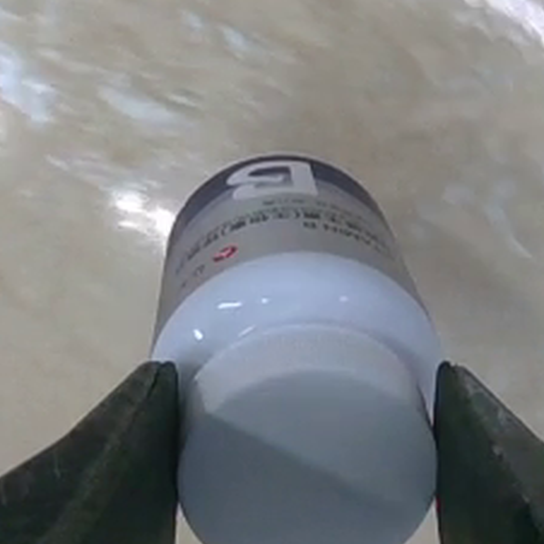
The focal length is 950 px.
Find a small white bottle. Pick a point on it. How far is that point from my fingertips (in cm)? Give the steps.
Where the fingertips would meet: at (311, 386), depth ≈ 14.9 cm
Small white bottle: at (280, 258), depth ≈ 15.0 cm
Forward = object depth - fingertip depth = 15.0 - 14.9 = 0.1 cm
Right of the fingertips ≈ -0.5 cm
Down from the fingertips ≈ -2.0 cm
Distance = √(forward² + right² + down²) = √(0.1² + (-0.5)² + (-2.0)²) = 2.1 cm
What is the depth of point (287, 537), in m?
0.141
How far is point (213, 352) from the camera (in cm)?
14.4
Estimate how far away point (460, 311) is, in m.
0.262
